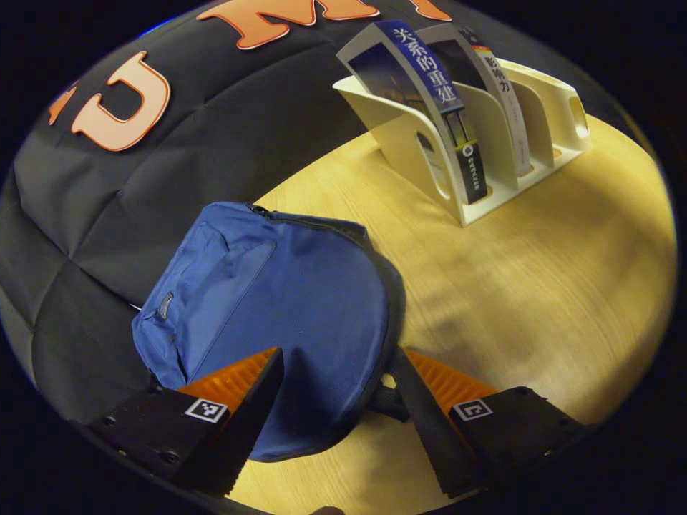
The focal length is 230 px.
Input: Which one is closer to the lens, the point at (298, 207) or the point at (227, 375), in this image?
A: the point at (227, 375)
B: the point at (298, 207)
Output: A
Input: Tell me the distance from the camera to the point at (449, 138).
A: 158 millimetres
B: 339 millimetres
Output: A
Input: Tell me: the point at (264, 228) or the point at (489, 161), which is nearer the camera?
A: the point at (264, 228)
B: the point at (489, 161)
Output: B
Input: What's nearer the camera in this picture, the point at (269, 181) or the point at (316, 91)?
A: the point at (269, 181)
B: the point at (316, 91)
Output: B
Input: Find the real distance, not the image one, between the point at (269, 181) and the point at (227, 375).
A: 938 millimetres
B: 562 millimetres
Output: B
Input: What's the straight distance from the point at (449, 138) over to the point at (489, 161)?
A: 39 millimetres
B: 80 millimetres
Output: B
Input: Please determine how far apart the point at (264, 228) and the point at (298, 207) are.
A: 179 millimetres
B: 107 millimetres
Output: A
